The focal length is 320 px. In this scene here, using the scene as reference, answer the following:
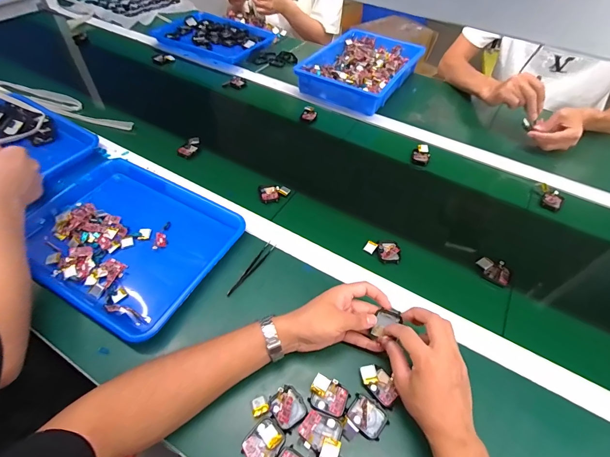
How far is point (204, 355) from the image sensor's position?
37.6cm

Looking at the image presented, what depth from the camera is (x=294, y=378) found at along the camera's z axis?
0.42 m

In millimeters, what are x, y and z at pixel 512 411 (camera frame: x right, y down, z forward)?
(400, 353, 623)

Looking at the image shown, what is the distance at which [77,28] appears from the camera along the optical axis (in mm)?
1039

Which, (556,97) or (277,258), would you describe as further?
(556,97)

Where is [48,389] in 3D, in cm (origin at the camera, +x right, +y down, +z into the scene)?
(-42.7, 26.8, 53.7)

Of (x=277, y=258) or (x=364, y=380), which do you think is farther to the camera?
(x=277, y=258)

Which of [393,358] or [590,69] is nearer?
[393,358]

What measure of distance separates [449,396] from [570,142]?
0.66 metres

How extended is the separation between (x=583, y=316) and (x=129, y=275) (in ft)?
3.82

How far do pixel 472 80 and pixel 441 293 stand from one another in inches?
25.72

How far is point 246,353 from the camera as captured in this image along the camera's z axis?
1.263 feet

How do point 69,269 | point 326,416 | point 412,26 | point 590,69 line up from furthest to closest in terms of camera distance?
point 412,26 > point 590,69 > point 69,269 > point 326,416

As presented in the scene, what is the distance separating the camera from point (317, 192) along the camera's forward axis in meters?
0.83

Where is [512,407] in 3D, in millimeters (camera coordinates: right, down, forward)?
(403, 346, 626)

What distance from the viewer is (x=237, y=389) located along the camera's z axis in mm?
406

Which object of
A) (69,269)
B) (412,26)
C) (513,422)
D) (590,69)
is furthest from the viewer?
(412,26)

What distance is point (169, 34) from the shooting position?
0.98m

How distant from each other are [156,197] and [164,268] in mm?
144

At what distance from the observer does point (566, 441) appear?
1.768 feet

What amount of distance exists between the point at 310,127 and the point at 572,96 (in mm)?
686

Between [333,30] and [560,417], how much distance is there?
1223 millimetres

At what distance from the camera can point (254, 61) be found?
36.82 inches
